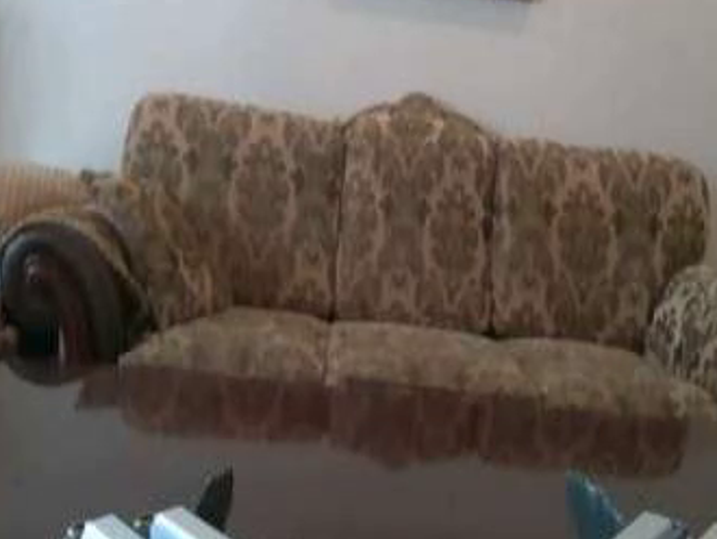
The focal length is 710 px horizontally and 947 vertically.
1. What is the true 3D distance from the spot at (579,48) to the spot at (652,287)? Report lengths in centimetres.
77.4 centimetres
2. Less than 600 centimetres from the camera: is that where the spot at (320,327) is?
Yes
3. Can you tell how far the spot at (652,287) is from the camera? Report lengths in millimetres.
2437 millimetres
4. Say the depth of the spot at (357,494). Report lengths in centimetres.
102.6 centimetres
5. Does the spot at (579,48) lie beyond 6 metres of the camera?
No
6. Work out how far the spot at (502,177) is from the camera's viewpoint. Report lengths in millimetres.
2494 millimetres
